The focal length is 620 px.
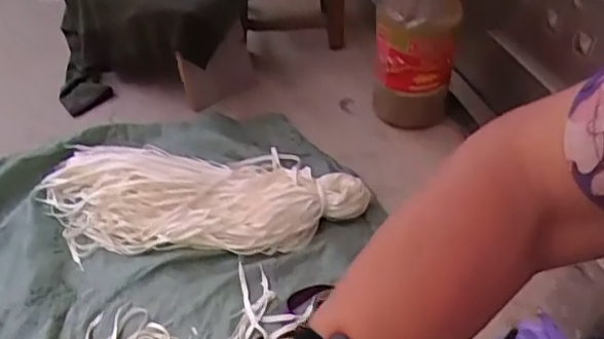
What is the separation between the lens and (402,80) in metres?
1.289

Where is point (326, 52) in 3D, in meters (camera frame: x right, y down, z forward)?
(0.059, -0.283, 1.497)

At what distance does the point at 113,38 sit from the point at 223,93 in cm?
27.3

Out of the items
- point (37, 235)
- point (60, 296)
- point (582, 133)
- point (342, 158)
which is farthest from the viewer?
point (342, 158)

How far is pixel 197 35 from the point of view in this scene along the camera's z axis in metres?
1.189

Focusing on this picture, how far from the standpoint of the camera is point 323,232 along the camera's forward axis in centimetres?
104.8

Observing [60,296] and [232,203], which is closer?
[60,296]

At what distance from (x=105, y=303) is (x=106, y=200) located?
0.189m

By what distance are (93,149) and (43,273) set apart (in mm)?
272

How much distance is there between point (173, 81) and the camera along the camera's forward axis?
1.361 m

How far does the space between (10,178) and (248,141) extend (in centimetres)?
43.3

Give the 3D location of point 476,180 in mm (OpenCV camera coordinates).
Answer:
(87, 5, 307)

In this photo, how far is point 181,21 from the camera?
1.139m

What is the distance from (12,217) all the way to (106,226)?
0.163 metres

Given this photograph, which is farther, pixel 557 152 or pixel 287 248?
pixel 287 248

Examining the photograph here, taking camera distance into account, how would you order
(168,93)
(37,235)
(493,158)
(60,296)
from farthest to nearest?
1. (168,93)
2. (37,235)
3. (60,296)
4. (493,158)

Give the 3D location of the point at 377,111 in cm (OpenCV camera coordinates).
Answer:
(16.2, -12.5, 132.4)

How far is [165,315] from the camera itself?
92.3 centimetres

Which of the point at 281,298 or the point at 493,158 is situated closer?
the point at 493,158

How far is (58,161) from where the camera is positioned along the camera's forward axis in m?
1.124

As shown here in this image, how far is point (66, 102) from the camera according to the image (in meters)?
1.310

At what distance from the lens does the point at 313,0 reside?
1.858 metres

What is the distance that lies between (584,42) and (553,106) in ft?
2.784
